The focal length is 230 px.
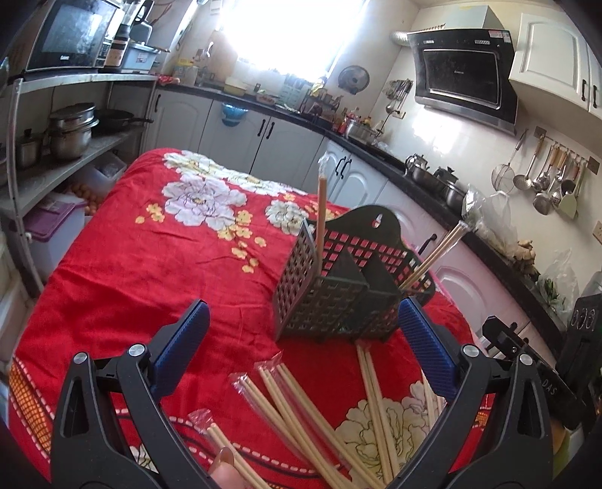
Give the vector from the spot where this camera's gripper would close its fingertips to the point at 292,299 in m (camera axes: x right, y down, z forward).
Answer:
(-0.008, 0.027, 0.104)

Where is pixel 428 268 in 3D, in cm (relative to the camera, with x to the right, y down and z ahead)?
(17.0, 3.8, 27.3)

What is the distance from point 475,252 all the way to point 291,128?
138.5 cm

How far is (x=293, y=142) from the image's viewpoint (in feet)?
5.098

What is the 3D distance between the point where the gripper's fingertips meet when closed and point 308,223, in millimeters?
129

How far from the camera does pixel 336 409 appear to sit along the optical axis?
0.640 ft

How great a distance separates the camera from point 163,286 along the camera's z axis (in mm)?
230

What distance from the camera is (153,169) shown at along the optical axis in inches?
15.48

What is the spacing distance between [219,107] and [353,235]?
1455mm

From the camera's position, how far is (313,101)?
71.54 inches

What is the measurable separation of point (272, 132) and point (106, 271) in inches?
58.95

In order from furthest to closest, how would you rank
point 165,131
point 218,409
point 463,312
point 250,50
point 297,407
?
point 250,50
point 165,131
point 463,312
point 297,407
point 218,409

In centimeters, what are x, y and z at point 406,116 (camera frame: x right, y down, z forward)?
(88.2, -102.5, 158.0)

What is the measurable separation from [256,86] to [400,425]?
2178 millimetres

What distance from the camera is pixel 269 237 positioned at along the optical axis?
0.403m

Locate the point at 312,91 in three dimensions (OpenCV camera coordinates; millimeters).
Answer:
(111, -1334, 1772)

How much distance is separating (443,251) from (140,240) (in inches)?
16.17

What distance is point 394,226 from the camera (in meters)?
0.278

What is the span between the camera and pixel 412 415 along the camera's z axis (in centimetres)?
20.8

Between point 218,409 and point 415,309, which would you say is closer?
point 415,309

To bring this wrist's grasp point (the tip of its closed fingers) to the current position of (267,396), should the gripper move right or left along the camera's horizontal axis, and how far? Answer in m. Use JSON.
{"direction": "left", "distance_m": 0.032}

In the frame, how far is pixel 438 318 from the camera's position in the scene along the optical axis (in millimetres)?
383

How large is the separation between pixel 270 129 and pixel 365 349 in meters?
1.519

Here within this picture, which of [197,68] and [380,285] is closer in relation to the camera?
[380,285]

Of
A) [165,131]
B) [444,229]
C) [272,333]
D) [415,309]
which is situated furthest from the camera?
[165,131]

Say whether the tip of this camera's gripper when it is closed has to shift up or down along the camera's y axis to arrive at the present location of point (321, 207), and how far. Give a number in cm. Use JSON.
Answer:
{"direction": "up", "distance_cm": 6.1}

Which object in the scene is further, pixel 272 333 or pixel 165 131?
pixel 165 131
